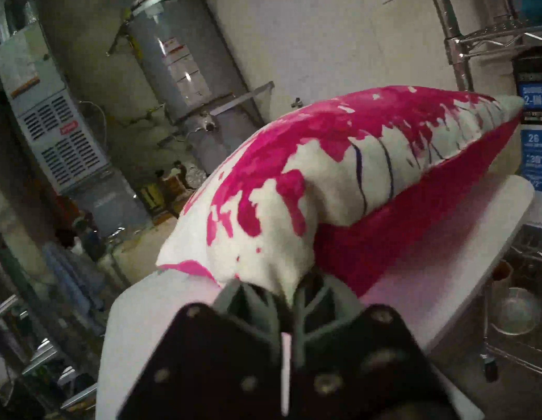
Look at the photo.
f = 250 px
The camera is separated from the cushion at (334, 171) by 11cm.
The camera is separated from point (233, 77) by 179cm.
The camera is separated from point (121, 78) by 185cm.
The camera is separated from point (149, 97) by 197cm.
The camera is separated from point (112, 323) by 44cm.
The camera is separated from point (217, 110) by 169cm.
